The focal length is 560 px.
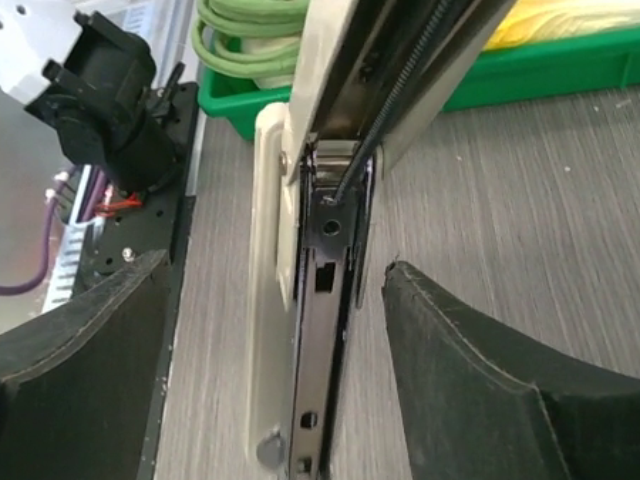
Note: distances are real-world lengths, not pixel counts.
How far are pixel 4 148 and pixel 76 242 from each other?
0.594 feet

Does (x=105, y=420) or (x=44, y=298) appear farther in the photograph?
(x=44, y=298)

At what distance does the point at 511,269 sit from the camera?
366mm

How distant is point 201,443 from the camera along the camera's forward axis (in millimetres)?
368

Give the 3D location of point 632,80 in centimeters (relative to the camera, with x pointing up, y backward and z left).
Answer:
(11.2, -39.4, -21.8)

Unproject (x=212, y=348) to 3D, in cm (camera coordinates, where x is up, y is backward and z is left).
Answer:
(-7.6, -39.8, 7.7)

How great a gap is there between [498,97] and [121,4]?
46.4cm

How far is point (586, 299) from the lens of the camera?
346 millimetres

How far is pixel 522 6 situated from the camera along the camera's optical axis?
0.363 m

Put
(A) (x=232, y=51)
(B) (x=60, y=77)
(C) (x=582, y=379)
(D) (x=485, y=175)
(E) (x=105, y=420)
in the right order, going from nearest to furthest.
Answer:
(C) (x=582, y=379)
(E) (x=105, y=420)
(B) (x=60, y=77)
(D) (x=485, y=175)
(A) (x=232, y=51)

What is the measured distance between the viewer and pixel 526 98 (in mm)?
419

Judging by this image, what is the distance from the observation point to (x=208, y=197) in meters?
0.463

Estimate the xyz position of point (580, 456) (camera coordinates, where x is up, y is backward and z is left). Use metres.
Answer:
(-0.021, -0.056, -0.025)

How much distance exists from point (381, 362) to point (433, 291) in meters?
0.253

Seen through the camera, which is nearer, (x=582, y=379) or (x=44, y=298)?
(x=582, y=379)

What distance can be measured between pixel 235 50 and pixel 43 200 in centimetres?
23.5

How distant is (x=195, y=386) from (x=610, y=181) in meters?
0.311

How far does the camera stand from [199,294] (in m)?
0.422

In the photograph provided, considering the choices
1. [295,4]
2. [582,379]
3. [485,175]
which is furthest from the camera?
[485,175]

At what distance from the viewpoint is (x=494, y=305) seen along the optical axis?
35.9 cm

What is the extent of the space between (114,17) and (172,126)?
0.224 m

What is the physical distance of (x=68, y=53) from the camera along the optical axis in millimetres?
355

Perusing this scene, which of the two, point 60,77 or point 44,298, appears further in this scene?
point 44,298
